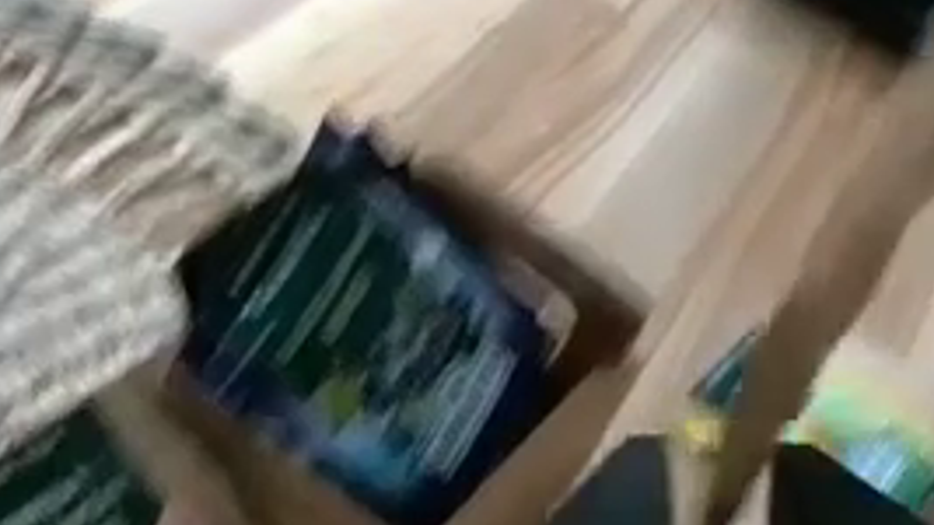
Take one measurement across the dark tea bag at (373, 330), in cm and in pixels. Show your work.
True span ≈ 6.4 cm
Opposite edges: (269, 435), (465, 239)
Span in the image = √((465 - 269)² + (435 - 239)²) = 277 px
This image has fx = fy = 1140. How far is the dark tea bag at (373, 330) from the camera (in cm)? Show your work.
Depth = focal length × true span / span in the image = 1140 × 6.4 / 277 = 26.3 cm
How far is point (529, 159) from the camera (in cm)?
40.0
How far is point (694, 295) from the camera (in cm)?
37.9
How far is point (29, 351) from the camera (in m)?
0.283
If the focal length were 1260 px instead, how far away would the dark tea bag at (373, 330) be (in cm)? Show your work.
Depth = focal length × true span / span in the image = 1260 × 6.4 / 277 = 29.1 cm
